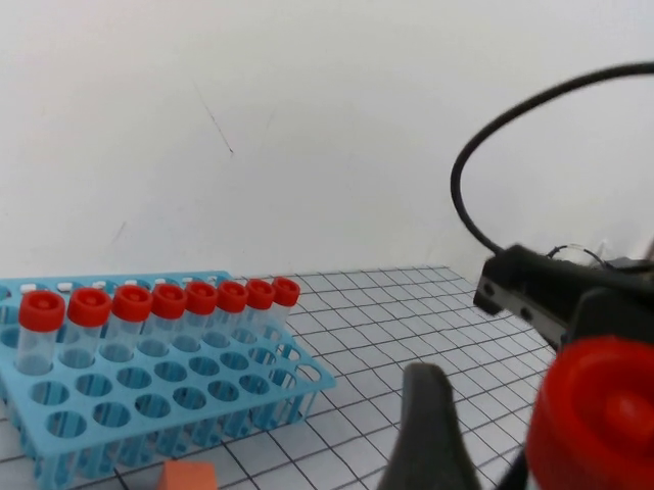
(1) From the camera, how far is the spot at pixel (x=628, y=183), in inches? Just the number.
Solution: 55.1
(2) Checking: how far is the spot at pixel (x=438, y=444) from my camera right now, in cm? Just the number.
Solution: 8.3
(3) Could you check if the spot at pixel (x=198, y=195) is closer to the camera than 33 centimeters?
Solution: no
